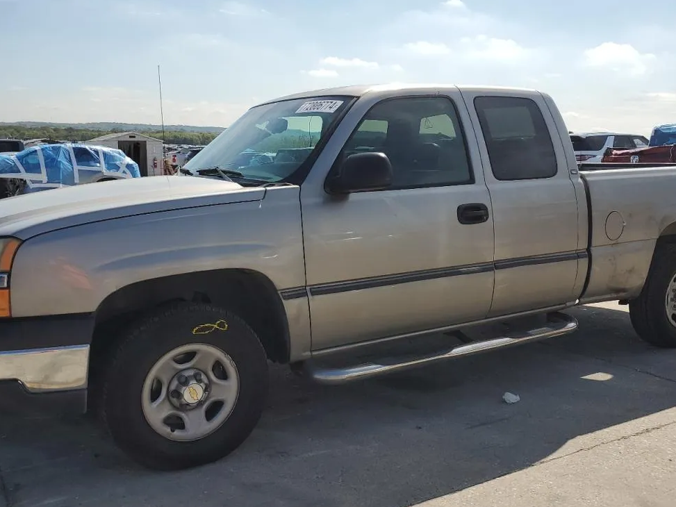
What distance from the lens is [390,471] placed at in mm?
3597

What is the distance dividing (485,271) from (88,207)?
2.31 meters

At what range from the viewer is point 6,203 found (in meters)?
4.02

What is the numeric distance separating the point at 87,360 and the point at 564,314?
3353 millimetres

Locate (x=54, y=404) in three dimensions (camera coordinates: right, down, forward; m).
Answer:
(-1.28, 0.68, 3.27)

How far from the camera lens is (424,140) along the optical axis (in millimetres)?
4335

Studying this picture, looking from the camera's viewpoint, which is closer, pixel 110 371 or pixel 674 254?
pixel 110 371

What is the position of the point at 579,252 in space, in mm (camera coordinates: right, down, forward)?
(1624, -7, 4818)

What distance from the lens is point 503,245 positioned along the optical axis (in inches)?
175

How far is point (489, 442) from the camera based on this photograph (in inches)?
155

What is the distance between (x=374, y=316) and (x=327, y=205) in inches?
27.4

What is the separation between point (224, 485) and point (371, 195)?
1.68 m

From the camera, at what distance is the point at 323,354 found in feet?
13.1

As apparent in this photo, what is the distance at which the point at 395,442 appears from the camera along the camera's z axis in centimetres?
394

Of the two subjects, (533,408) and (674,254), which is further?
(674,254)

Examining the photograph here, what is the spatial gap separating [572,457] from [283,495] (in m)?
1.52

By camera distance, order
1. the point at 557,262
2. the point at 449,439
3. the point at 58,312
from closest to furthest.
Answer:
the point at 58,312, the point at 449,439, the point at 557,262

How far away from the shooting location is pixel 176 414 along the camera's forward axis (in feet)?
11.7

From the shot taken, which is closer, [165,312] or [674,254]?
[165,312]

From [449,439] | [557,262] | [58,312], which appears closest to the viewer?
[58,312]

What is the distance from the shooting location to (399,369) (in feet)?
13.2

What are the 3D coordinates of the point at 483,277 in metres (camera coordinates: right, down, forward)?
(0.89, 0.15, 4.39)

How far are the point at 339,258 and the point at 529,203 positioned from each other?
4.72ft
